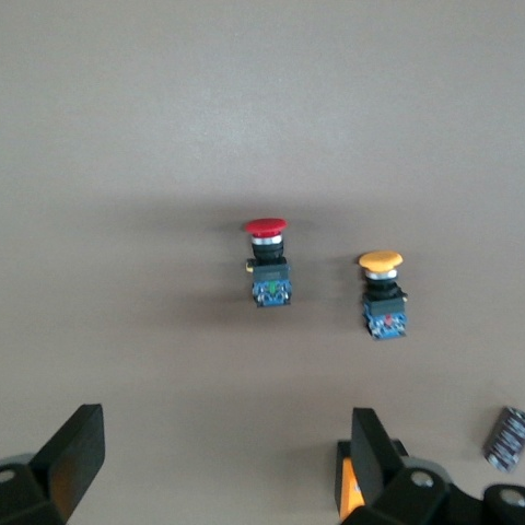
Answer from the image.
Compute the lateral displacement of the yellow-capped button at (382, 261) from the center of the fingertips. I need it in metres.

0.125 meters to the right

In the gripper's frame, where vertically is the dark cylinder at (513, 429) compared with the gripper's line of pointing? I need it in metres.

0.144 meters down

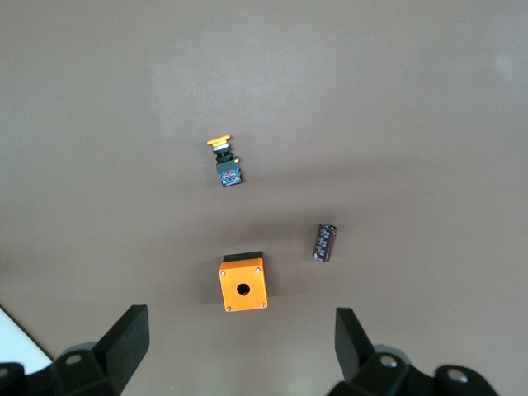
Compute the lateral displacement of the orange box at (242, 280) from the center of the fingertips. I need it in metres.

0.024 meters to the left

